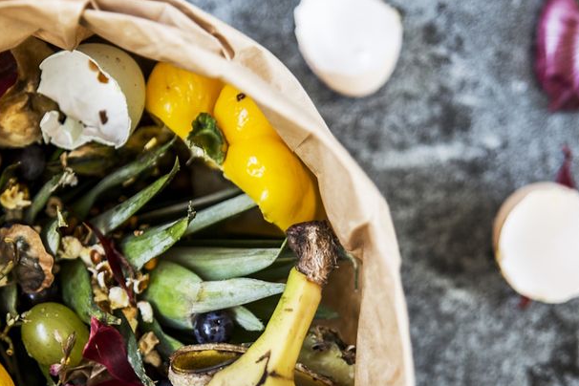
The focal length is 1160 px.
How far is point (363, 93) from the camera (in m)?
0.497
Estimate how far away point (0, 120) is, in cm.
41.4
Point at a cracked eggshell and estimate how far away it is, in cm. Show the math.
Pixel: (546, 242)
Endpoints: (534, 183), (559, 302)
Apparent size = sqrt((559 - 534)^2 + (302 - 183)^2) = 122 px
Real size ≈ 5.1 cm
Depth = focal length * real size / apparent size = 1160 * 5.1 / 122 = 48.5 cm
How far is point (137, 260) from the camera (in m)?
0.423
